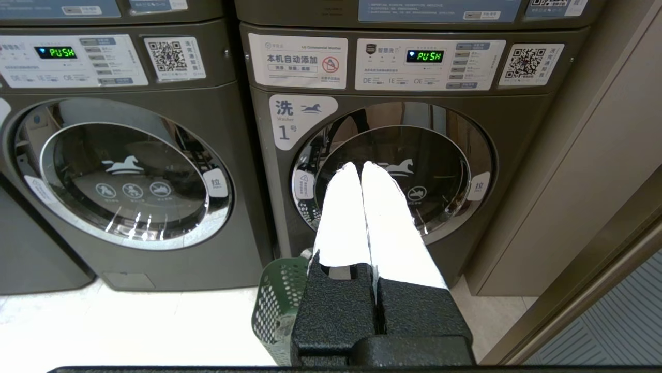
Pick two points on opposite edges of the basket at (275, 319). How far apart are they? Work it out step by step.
Physical size: about 29.0 cm
Edge pixels: (268, 352), (288, 259)
Size in pixels = sqrt((288 - 268)^2 + (352 - 259)^2) = 95 px
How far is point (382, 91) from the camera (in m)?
0.718
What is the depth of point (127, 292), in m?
1.336
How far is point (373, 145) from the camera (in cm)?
84.3
